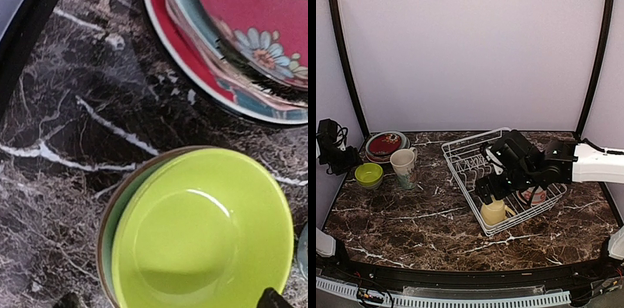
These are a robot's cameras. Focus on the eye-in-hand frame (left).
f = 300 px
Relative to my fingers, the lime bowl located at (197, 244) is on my right.
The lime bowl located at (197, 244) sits 7 in from the camera.
